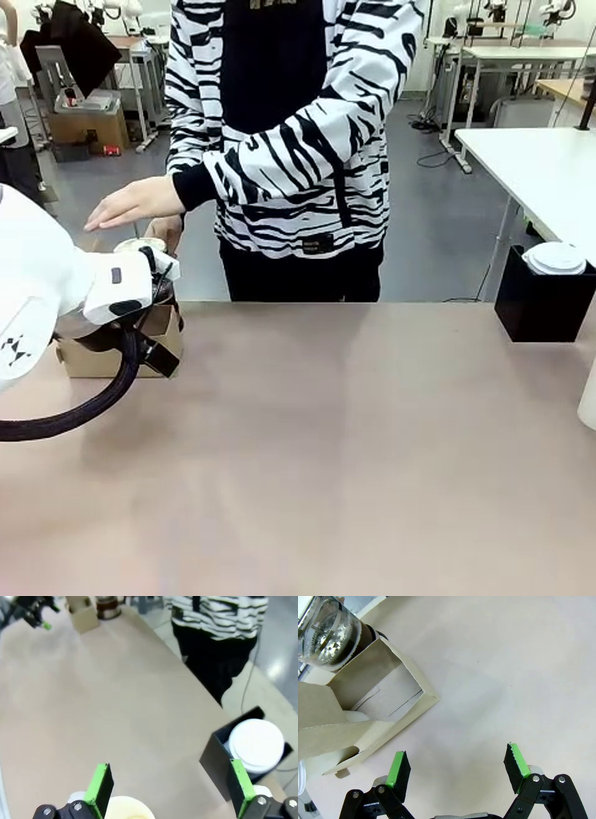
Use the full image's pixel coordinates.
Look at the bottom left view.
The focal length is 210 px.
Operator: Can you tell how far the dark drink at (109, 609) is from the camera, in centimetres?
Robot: The camera is 72 centimetres from the dark drink at (109, 609).
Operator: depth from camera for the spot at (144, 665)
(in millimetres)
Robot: I'd estimate 603 millimetres.
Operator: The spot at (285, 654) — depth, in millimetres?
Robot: I'd estimate 1854 millimetres.
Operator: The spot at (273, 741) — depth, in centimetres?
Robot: It's about 29 centimetres away.
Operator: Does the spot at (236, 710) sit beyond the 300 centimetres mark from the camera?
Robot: No.
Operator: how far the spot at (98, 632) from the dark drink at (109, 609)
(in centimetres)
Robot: That's roughly 10 centimetres.
